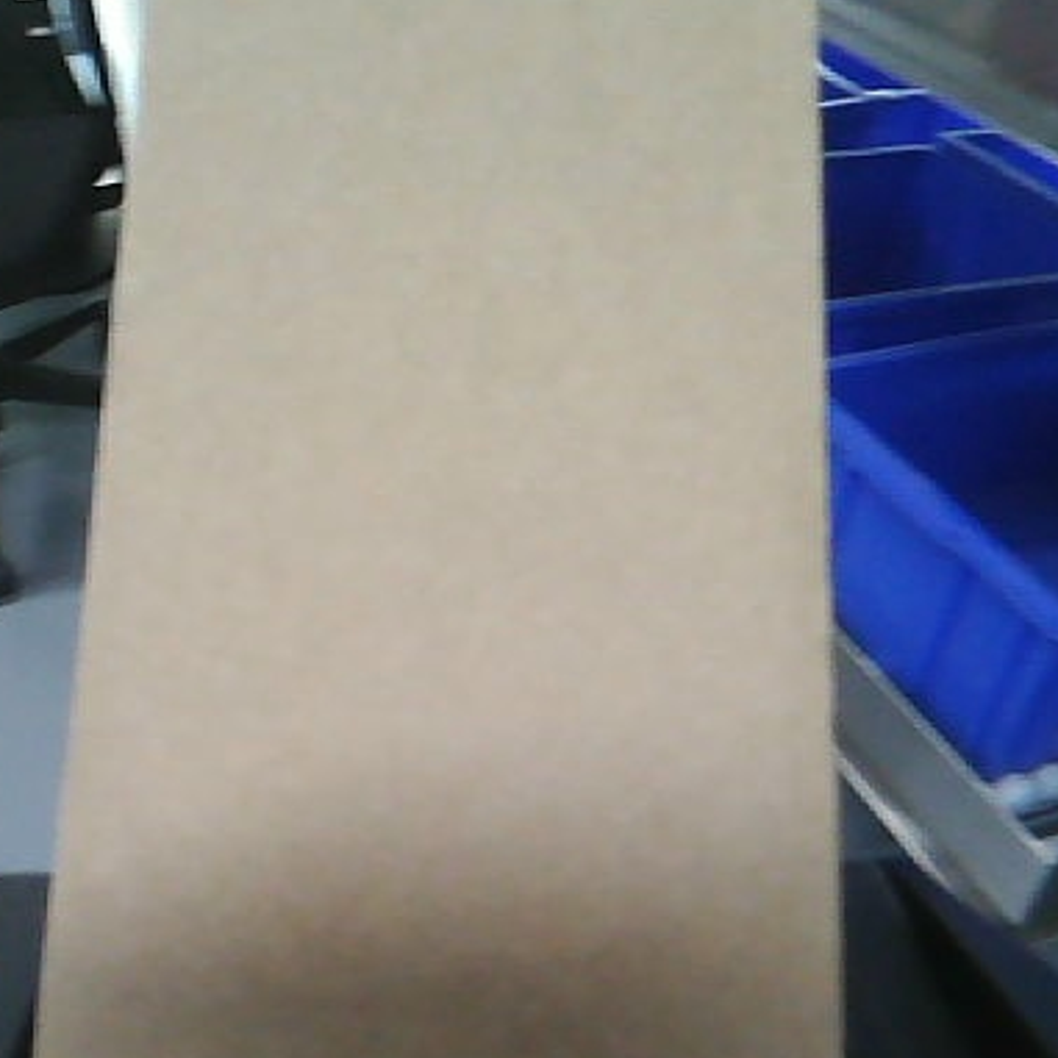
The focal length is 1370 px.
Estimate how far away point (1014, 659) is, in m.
0.916
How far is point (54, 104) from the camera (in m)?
1.805
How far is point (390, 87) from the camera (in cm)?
9.2
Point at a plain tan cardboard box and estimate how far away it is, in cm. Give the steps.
Pixel: (442, 962)
Endpoints: (87, 627), (826, 627)
Size in pixels = 826 - 87 = 739 px
Actual size ≈ 4.5 cm
Distance = focal length * actual size / size in pixels = 1370 * 4.5 / 739 = 8.3 cm
